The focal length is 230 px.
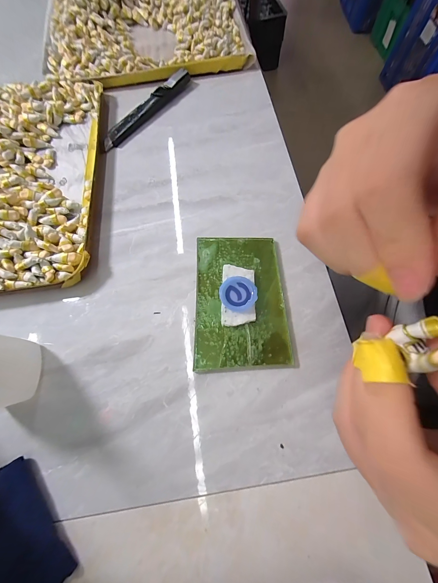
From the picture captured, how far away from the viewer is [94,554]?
0.14m

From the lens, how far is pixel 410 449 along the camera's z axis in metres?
0.07

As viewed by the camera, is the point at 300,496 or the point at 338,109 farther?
the point at 338,109

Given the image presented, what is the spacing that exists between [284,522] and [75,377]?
0.16 meters

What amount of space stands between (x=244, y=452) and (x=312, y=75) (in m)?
1.84

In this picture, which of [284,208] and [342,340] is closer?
[342,340]

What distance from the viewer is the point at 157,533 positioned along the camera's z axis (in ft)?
0.45

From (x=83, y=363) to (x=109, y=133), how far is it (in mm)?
225

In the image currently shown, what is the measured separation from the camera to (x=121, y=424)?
15.7 centimetres

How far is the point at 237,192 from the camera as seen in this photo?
0.710 feet

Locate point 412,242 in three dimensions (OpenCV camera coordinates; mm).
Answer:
(65, -17, 76)

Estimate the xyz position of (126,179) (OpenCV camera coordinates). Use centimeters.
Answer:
(-8.8, -10.8, 22.8)

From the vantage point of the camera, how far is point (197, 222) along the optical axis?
20.8 centimetres

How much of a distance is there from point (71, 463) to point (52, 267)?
0.14 metres

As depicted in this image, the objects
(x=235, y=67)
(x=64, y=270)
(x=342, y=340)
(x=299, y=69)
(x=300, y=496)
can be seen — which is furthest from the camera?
(x=299, y=69)

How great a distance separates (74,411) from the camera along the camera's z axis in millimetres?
160

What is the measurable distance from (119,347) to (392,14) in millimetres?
2162

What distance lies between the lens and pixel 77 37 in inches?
10.74

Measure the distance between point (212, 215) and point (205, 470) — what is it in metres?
0.19

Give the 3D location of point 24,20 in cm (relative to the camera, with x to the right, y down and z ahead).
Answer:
(-30.9, -43.4, 38.5)

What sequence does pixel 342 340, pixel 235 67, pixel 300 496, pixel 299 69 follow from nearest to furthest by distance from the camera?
pixel 300 496, pixel 342 340, pixel 235 67, pixel 299 69

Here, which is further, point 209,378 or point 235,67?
point 235,67

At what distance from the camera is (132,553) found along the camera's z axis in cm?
13.4
